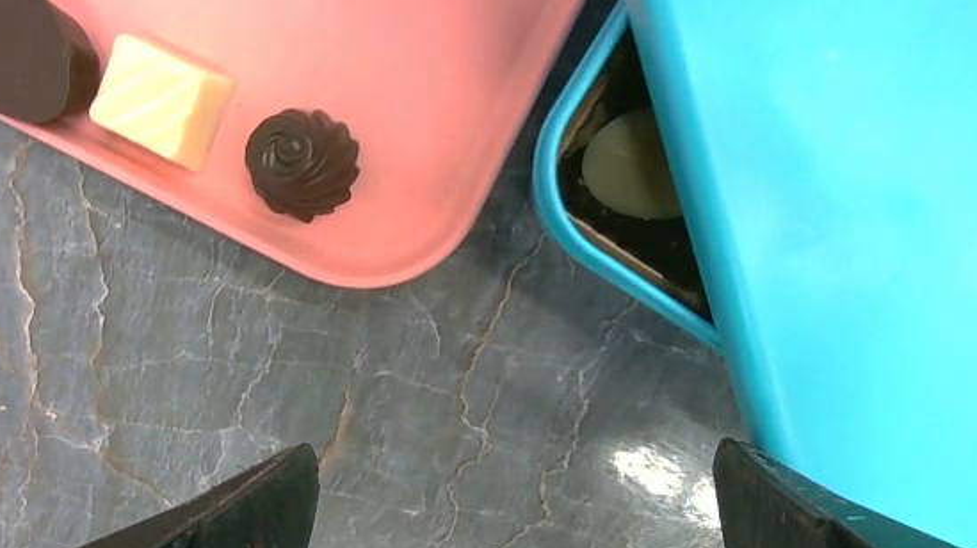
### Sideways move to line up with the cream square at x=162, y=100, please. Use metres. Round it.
Roughly 0.09 metres left.

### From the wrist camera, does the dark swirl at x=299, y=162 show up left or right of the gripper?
My answer: left.

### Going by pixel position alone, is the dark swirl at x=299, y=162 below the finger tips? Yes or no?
No.

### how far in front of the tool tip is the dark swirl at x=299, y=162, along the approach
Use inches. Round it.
Approximately 3 inches.

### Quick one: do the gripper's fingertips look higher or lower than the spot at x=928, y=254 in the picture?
In the picture, the gripper's fingertips appear lower than the spot at x=928, y=254.

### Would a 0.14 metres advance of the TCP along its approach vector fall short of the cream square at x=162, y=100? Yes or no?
no

